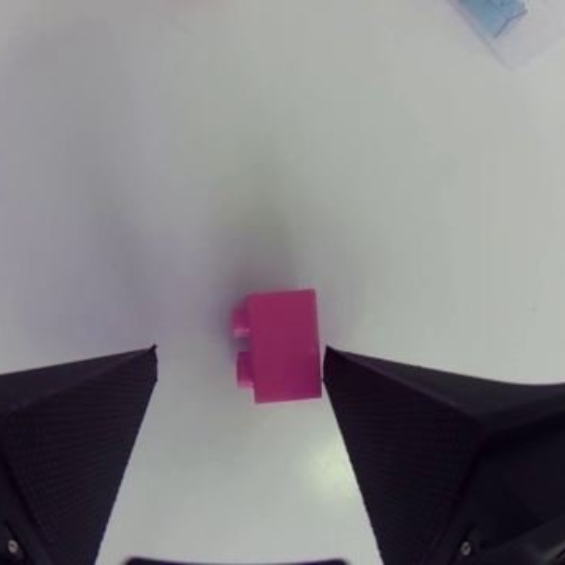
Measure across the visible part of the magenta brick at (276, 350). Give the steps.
True size ≈ 3.1 cm
Endpoints: (272, 292), (281, 400)
Size in pixels = √((281 - 272)² + (400 - 292)²) = 108 px
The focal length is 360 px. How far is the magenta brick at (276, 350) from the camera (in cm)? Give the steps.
Depth = focal length × true size / size in pixels = 360 × 3.1 / 108 = 10.3 cm
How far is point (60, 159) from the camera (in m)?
0.133
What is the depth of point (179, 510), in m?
0.120
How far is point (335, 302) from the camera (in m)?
0.129
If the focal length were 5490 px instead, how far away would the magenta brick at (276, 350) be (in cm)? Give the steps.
Depth = focal length × true size / size in pixels = 5490 × 3.1 / 108 = 157.6 cm
